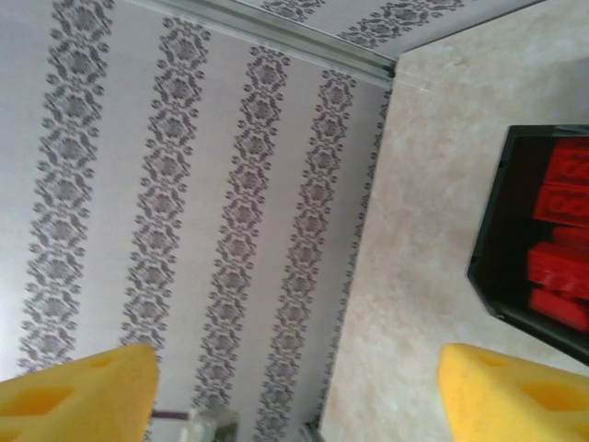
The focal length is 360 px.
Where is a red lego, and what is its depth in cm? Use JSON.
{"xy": [569, 312], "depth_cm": 29.5}
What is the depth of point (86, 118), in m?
0.52
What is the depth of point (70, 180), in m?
0.52
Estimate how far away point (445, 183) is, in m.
0.48
